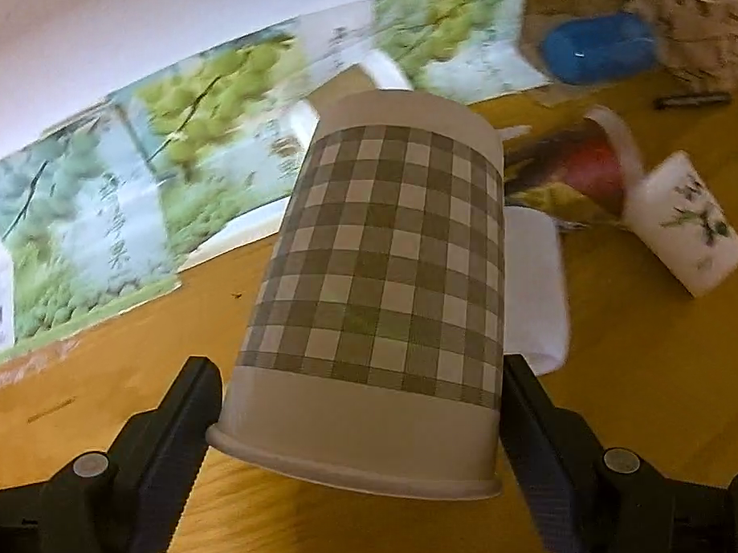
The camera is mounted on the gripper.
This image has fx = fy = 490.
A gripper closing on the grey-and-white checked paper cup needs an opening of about 0.05 meters.
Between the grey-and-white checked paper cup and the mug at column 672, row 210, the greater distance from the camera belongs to the mug.
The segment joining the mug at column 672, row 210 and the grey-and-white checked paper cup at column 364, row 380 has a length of 0.28 meters.
